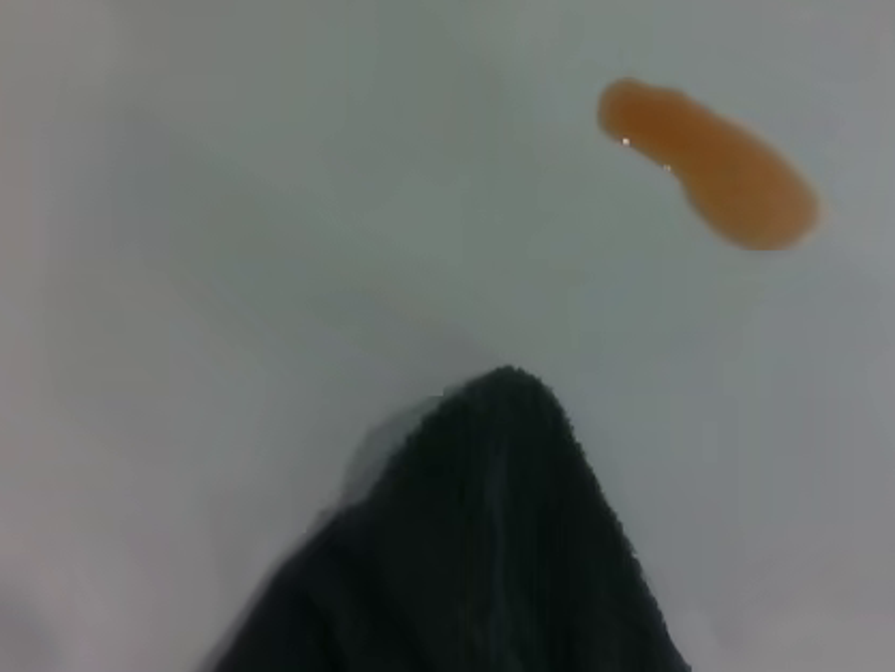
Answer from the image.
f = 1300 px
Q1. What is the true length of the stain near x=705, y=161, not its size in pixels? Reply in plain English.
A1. End to end, the stain near x=705, y=161 spans about 5.7cm.

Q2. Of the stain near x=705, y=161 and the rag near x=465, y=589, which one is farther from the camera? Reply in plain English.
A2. When the rag near x=465, y=589 and the stain near x=705, y=161 are compared by camera distance, the farther is the stain.

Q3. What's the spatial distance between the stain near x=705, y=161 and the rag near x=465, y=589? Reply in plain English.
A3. The distance separating the stain near x=705, y=161 and the rag near x=465, y=589 is roughly 13.4cm.

